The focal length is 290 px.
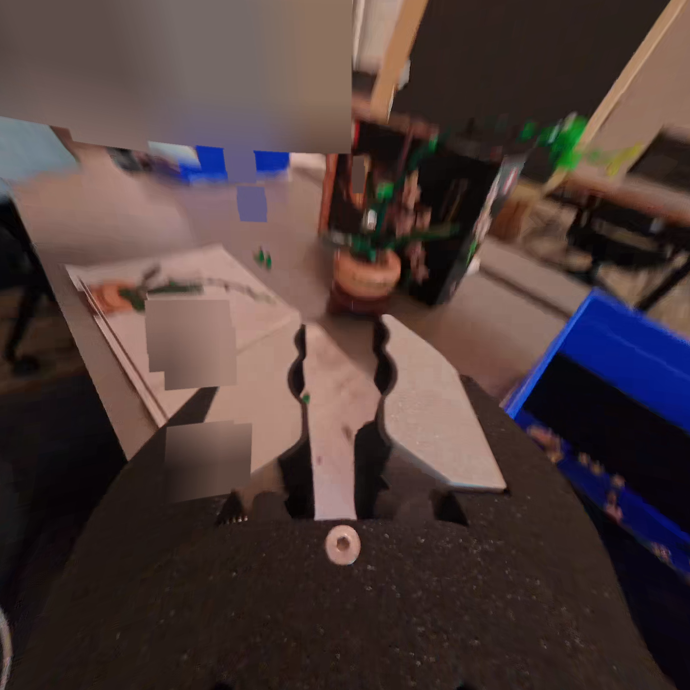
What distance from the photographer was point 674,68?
2.712 m

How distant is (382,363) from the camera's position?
0.340 feet

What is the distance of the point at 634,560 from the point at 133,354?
38.2cm

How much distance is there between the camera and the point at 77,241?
37.4cm

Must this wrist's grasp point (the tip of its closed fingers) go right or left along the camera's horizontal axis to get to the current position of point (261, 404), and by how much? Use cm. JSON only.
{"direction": "left", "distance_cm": 2.2}

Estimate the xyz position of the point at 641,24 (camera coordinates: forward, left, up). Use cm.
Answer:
(28.9, -29.5, 31.9)

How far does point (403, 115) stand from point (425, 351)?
0.511 m

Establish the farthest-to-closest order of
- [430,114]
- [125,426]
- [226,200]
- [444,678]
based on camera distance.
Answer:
[226,200] → [430,114] → [125,426] → [444,678]

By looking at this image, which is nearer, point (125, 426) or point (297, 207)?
point (125, 426)

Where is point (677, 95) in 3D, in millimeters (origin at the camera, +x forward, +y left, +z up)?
(2758, -3173, 2375)

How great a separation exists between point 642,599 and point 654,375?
203 mm

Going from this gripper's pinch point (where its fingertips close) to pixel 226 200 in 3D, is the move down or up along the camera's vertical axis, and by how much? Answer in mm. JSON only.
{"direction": "up", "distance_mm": 268}

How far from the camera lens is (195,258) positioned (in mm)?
397

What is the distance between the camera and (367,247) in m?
0.308

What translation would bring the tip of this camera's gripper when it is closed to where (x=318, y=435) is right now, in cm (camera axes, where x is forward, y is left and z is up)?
(10.0, 2.1, -8.7)

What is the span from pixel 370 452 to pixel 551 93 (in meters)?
0.455

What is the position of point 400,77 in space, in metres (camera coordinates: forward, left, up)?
(0.451, -0.087, 0.417)

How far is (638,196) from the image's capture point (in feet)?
4.266

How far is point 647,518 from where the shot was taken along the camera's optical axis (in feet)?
0.790

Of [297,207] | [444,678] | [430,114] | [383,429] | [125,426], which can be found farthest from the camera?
[297,207]

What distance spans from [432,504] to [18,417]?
1.559 feet

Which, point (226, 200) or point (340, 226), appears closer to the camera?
point (340, 226)

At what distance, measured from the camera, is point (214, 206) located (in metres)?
0.527

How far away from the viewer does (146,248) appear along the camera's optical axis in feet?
1.285

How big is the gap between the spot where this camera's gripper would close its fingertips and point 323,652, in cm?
11.6

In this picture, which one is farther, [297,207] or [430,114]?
[297,207]

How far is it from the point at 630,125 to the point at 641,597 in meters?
4.678
